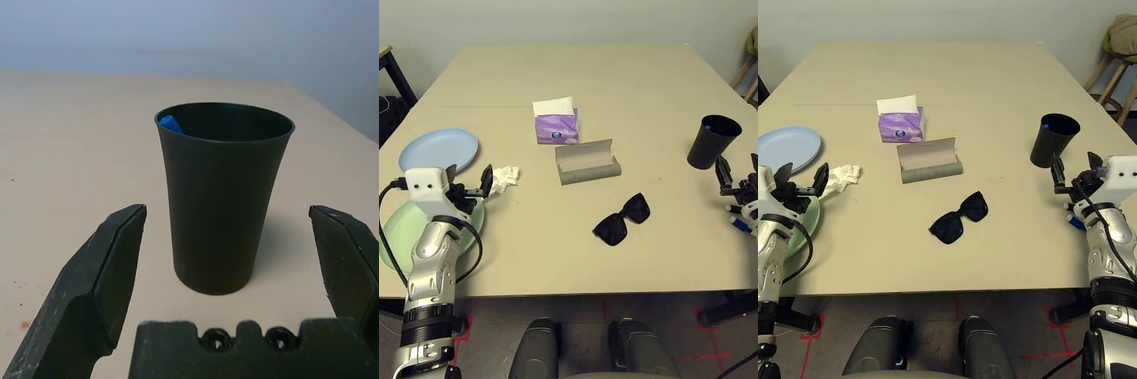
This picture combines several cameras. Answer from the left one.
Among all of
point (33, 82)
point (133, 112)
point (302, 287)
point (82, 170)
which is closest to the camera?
point (302, 287)

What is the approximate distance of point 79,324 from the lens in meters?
0.079

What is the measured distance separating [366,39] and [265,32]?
0.424 meters

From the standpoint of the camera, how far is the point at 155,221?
0.920ft

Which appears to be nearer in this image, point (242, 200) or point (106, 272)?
point (106, 272)

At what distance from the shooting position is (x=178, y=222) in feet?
0.629

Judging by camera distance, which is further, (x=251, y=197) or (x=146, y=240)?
(x=146, y=240)

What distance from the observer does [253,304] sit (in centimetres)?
19.9

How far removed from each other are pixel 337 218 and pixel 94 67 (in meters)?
1.287

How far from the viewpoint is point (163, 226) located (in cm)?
27.5

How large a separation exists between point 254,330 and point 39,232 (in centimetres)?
24.2

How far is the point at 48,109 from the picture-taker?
0.606 m

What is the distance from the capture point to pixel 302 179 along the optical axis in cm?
36.5

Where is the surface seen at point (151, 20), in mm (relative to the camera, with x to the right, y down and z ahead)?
(-137, -627, 1142)

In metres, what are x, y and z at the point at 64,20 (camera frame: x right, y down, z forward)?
(-0.450, -0.611, 1.120)

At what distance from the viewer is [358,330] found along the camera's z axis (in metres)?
0.061

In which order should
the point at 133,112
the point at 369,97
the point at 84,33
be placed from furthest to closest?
the point at 369,97 → the point at 84,33 → the point at 133,112

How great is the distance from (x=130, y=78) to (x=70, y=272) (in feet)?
3.148

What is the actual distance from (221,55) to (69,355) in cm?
131.1

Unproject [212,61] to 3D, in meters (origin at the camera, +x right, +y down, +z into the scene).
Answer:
(0.097, -0.517, 1.251)

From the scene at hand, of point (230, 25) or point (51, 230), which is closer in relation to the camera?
point (51, 230)

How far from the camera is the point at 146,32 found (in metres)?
1.165

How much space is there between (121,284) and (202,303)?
11.4 cm
